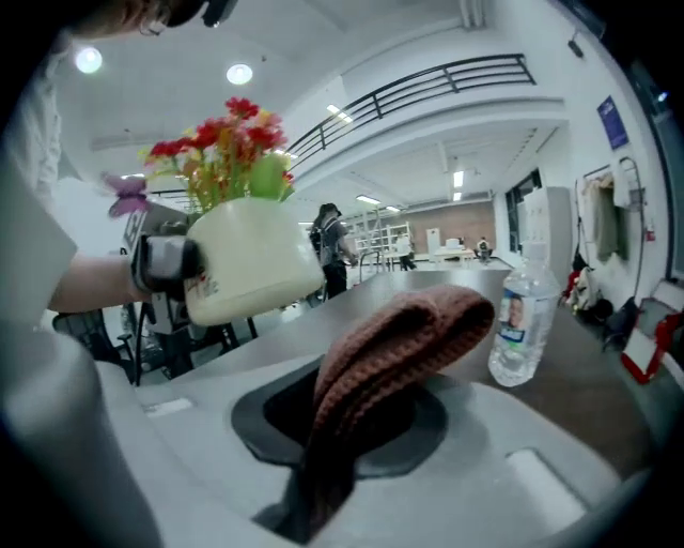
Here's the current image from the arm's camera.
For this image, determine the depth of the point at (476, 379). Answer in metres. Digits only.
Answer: 0.189
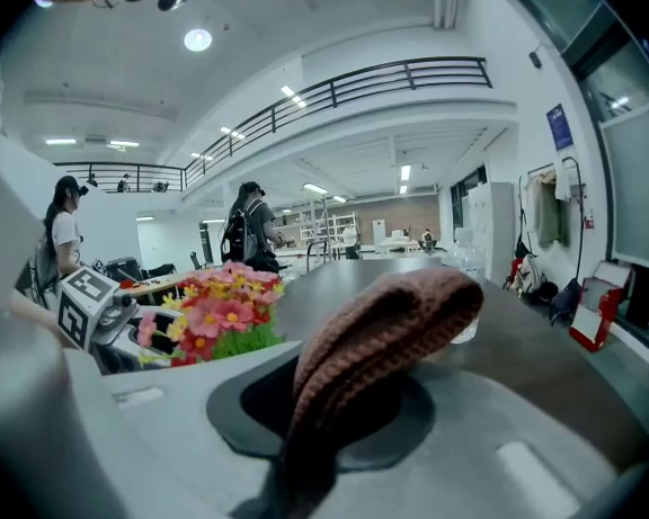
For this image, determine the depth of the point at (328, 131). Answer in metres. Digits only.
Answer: 2.284
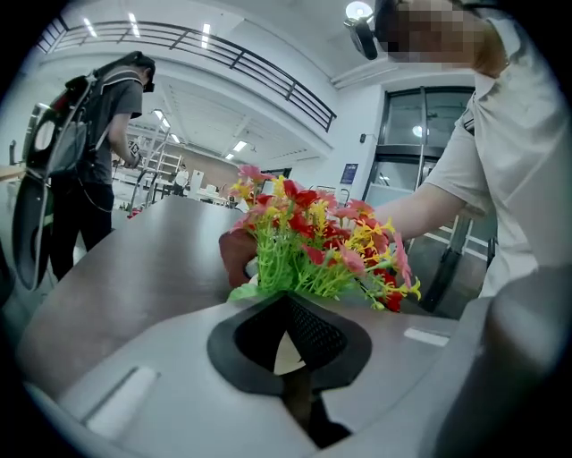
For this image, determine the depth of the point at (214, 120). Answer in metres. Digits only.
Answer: 2.949
